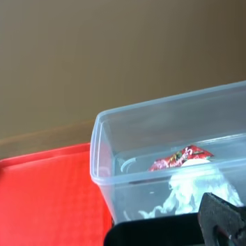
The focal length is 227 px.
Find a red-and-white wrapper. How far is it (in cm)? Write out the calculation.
Location: (182, 159)
Opposite edges: (153, 164), (205, 150)
Apparent size = √((205 - 153)² + (164 - 150)²) = 54 px
Physical size ≈ 8.6 cm
Distance from the camera = focal length · physical size / apparent size = 227 · 8.6 / 54 = 36.2 cm
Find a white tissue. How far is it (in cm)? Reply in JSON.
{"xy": [197, 187], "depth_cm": 23.2}
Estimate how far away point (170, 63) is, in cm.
56.6
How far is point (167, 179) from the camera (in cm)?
22.8
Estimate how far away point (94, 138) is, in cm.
32.0
